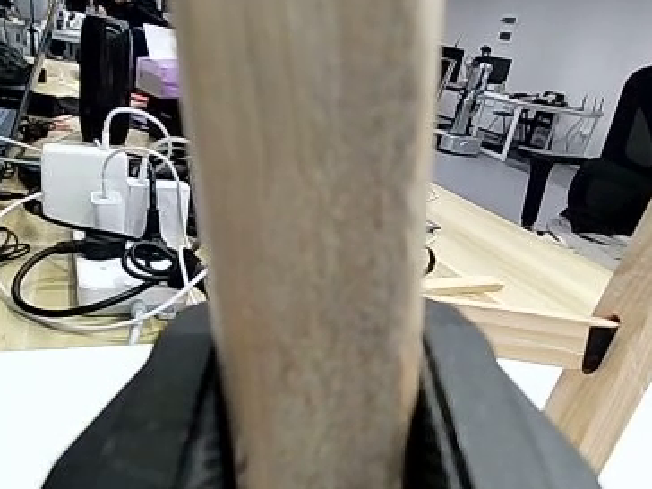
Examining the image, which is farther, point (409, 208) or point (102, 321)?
point (102, 321)

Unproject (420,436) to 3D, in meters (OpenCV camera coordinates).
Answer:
(0.012, 0.023, 0.064)

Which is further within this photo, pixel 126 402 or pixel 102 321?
pixel 102 321

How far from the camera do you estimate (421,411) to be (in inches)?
2.55

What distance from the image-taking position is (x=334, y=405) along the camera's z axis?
2.48 inches

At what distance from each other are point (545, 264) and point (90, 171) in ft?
1.950

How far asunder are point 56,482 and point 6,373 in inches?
13.29

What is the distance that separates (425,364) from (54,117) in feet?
3.652

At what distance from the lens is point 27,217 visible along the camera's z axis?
1.835 ft

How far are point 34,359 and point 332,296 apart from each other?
0.364 m

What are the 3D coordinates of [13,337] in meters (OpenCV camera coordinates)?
(-0.224, 0.067, 0.383)

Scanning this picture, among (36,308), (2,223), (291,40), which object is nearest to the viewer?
(291,40)

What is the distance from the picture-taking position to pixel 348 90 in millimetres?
56

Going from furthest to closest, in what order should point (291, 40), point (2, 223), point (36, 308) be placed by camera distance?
point (2, 223)
point (36, 308)
point (291, 40)

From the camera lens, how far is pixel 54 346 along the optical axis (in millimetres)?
382

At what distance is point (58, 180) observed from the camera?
49.4 centimetres

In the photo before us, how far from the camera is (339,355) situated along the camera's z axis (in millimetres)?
62

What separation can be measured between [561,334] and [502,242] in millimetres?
626

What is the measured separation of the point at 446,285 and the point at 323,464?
56.2 centimetres

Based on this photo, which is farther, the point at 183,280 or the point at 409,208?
the point at 183,280

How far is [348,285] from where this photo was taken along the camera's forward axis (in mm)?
60

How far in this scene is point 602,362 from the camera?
225 millimetres

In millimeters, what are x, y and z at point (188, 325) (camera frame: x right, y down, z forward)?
(-19, 11, 76)
